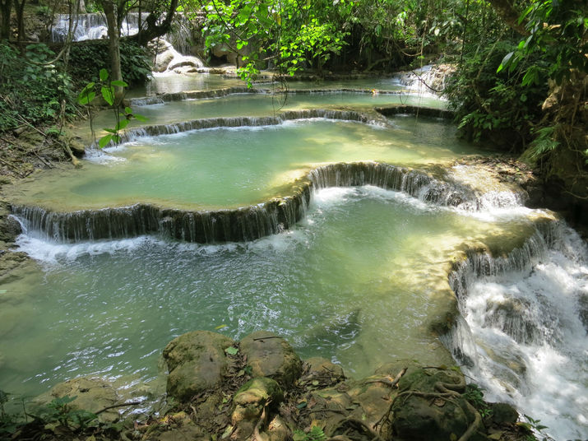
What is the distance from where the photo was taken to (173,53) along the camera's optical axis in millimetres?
21172

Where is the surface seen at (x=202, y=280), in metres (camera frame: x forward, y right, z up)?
(5.06, -1.23, -0.80)

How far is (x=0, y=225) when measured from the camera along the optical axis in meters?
5.65

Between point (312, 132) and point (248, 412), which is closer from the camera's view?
point (248, 412)

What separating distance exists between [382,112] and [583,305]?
8.56 metres

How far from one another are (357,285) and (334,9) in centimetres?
477

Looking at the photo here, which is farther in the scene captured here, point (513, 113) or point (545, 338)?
point (513, 113)

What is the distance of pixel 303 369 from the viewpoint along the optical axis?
316 cm

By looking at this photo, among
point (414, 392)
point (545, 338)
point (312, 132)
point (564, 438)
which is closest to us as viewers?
point (414, 392)

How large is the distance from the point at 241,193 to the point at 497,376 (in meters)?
4.55

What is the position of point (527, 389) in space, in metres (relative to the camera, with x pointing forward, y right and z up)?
(4.15, 2.58, -1.87)

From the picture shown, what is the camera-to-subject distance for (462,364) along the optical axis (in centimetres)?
408

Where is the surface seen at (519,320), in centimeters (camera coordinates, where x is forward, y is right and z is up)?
(502, 301, -133)

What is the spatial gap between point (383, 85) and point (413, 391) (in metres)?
17.9

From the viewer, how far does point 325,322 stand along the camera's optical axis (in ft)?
14.1

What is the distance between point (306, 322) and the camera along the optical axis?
4305 millimetres

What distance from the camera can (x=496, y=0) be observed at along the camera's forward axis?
5.00 m

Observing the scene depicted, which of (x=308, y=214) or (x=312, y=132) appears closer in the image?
(x=308, y=214)

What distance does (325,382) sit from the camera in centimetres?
298

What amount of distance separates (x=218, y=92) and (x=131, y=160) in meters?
7.46

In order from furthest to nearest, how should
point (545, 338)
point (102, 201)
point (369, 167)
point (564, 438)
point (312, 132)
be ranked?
point (312, 132) > point (369, 167) > point (102, 201) > point (545, 338) > point (564, 438)

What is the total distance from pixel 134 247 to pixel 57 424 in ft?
12.8

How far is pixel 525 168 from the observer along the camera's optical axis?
25.0 ft
